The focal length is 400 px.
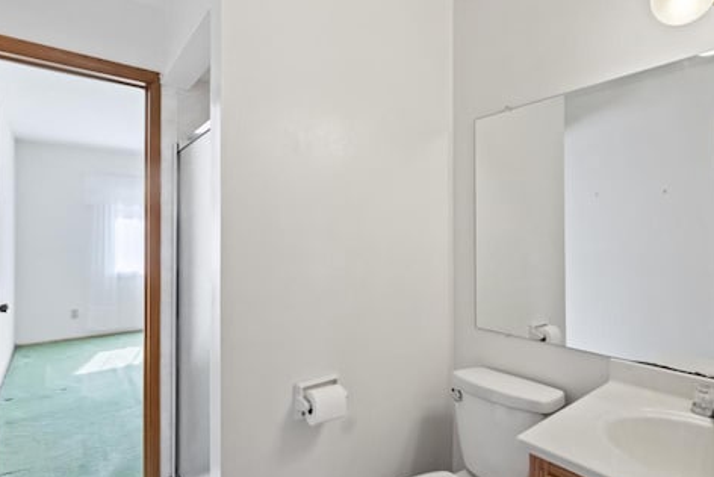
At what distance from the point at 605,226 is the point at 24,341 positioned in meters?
6.25

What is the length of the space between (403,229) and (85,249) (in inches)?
208

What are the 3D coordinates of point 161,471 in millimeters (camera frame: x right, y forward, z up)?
(-978, 2210, -1188)

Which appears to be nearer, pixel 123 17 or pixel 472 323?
pixel 472 323

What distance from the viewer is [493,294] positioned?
1629 millimetres

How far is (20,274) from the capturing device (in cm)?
516

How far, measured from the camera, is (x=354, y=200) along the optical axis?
1539 mm

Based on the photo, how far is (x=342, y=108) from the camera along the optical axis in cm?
151

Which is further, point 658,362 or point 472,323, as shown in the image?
point 472,323

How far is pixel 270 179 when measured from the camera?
1.36 metres

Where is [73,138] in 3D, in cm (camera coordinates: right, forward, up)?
(-321, 510, 115)

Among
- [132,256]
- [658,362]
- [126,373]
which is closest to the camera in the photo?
[658,362]

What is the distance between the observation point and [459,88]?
1.80 m

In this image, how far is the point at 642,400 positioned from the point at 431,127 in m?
1.27

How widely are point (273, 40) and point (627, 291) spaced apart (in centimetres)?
141

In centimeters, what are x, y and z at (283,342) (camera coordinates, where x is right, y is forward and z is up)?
(-23, 138, -35)

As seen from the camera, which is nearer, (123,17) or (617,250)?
(617,250)

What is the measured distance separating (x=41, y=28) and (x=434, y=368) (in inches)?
88.9

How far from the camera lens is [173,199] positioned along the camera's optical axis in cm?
225

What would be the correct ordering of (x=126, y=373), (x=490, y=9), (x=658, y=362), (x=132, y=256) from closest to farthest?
(x=658, y=362)
(x=490, y=9)
(x=126, y=373)
(x=132, y=256)

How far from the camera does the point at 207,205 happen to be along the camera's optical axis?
1.69 meters

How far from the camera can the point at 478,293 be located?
1682mm

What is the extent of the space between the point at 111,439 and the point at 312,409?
218 cm
